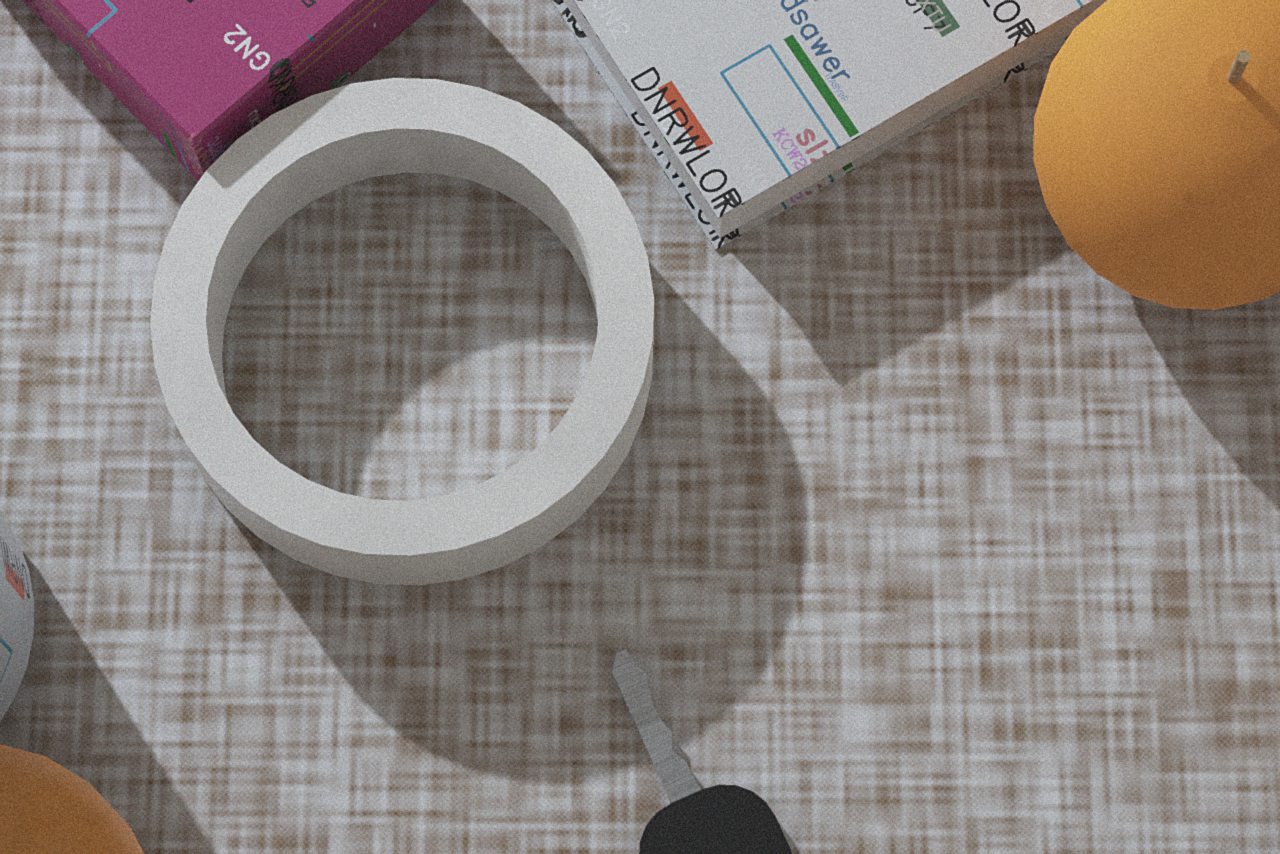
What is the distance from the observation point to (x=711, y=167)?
2.022 ft

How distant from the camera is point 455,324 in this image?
62.7 cm

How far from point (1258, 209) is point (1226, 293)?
0.021 metres

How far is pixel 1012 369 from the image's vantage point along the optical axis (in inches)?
24.59

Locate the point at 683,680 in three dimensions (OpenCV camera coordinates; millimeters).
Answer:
(8, 49, 607)

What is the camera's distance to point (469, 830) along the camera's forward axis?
0.598 metres

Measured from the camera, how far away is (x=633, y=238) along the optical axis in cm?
60.7

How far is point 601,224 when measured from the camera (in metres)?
0.608

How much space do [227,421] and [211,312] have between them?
25 millimetres

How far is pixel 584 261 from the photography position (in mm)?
620

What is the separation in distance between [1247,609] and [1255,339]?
0.183 ft

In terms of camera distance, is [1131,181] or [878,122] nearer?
[1131,181]

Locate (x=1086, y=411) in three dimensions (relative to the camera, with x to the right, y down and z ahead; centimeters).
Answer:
(8.9, -0.3, 62.2)

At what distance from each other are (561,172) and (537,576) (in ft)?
0.260

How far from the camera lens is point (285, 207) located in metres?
0.628

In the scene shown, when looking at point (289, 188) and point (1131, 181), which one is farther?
point (289, 188)

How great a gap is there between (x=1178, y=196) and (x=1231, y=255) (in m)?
0.016

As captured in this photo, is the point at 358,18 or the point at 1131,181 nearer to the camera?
the point at 1131,181

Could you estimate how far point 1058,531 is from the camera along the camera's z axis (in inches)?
24.21

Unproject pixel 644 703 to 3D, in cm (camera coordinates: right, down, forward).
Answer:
(0.1, 5.3, 60.2)

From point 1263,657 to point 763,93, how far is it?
148 mm
